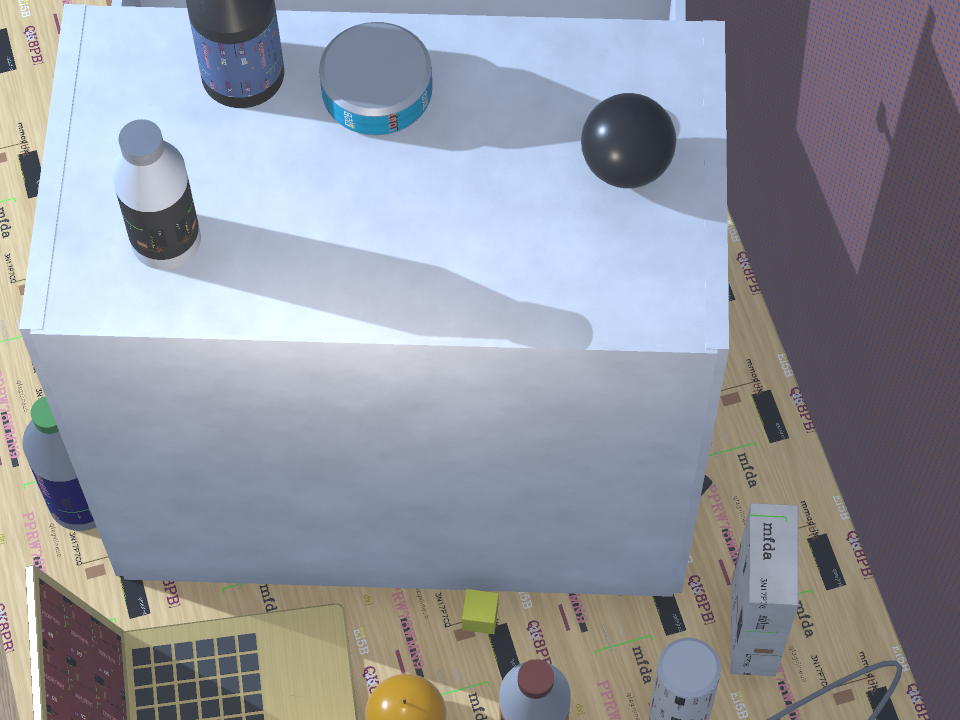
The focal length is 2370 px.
depth of the ball at x=628, y=140
I need it in meters.
around 1.72 metres
In terms of distance from the camera, does the bottle at x=155, y=197 exceed point x=735, y=316? Reply YES or NO.
NO
Say which is nearer to the lens: the box at x=764, y=589 or point x=783, y=209.
the box at x=764, y=589
Camera distance of point x=170, y=539, in meters?
around 2.07 metres
Measure how much further back point x=293, y=624 is relative to point x=457, y=220. I need it in meters.
around 0.36 metres
I'd like the distance from the camera to point x=486, y=624. I need it in meters.
around 2.11 metres
Estimate the distance between the camera and point x=205, y=394. I need it in meters.
around 1.81 metres
